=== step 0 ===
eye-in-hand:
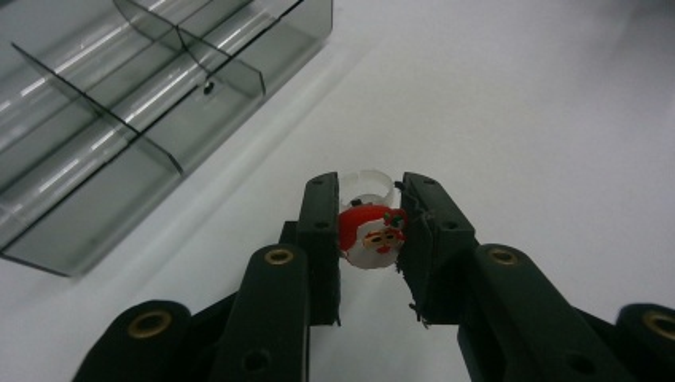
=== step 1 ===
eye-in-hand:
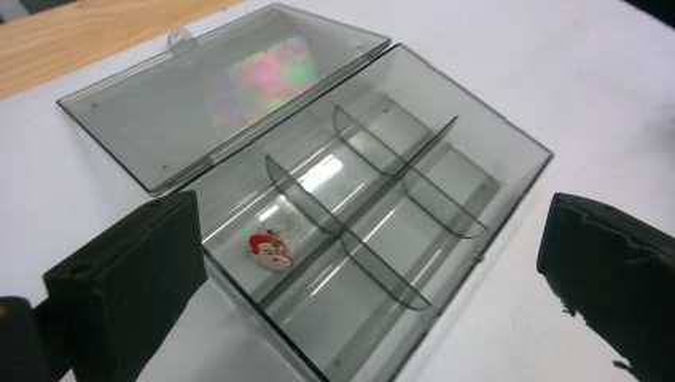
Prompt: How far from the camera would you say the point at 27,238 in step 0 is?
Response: About 115 millimetres.

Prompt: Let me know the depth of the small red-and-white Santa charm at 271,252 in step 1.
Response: Its depth is about 178 millimetres.

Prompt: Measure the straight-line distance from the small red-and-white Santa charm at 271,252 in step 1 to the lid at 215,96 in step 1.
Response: Roughly 125 millimetres in a straight line.

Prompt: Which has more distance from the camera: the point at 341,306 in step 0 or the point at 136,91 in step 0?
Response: The point at 136,91 in step 0.

